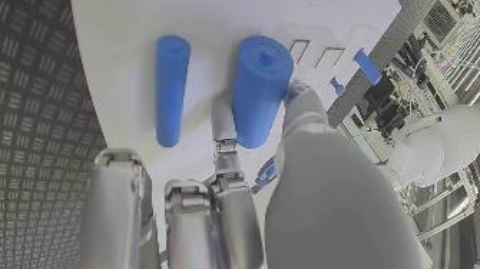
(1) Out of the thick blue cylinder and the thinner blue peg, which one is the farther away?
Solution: The thick blue cylinder
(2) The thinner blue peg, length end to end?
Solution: Around 4.9 centimeters
